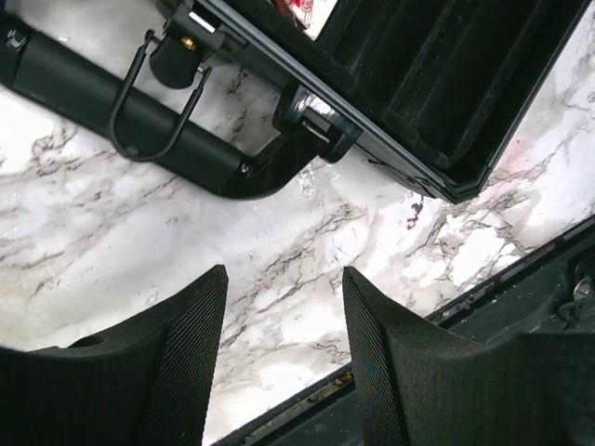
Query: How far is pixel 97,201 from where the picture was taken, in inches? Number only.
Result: 6.6
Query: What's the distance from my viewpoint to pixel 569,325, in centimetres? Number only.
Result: 37.6
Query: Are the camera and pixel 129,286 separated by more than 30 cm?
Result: no
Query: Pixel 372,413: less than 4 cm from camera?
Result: no
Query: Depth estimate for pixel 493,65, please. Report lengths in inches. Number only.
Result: 8.0
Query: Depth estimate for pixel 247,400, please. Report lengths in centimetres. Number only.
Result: 23.9
